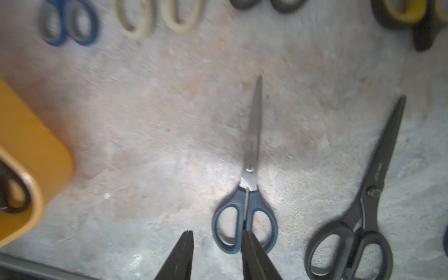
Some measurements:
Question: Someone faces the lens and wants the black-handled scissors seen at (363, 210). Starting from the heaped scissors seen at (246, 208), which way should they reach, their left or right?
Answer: left

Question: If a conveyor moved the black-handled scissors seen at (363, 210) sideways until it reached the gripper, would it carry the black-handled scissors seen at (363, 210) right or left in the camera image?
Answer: left

